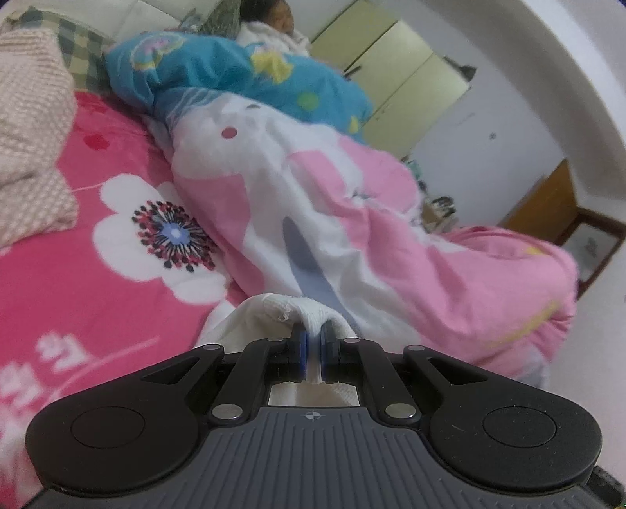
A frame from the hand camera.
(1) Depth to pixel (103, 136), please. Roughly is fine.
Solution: About 14 in.
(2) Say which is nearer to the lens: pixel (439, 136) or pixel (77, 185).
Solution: Pixel (77, 185).
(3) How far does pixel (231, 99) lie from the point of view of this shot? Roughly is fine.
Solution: About 15 in.
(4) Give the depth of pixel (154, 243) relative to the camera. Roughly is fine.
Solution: About 12 in.
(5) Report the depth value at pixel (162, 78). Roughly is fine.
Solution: About 16 in.
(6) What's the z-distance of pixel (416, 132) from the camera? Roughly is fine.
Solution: About 70 in.
